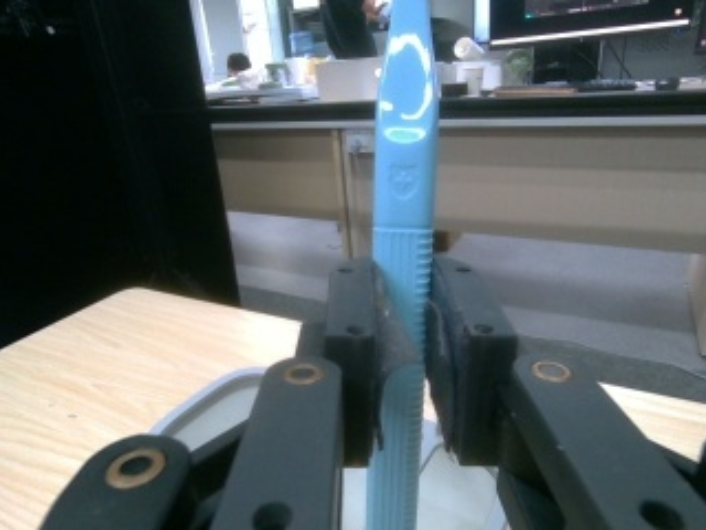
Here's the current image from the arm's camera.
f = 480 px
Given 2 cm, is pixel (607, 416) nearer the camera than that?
Nope
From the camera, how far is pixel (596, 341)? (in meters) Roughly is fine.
1.51 m
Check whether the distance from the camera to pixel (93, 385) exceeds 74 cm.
Nope
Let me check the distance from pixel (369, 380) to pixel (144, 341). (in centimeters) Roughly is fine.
49 cm
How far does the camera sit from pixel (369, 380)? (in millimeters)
76 mm
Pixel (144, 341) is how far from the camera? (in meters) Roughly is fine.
0.51 m
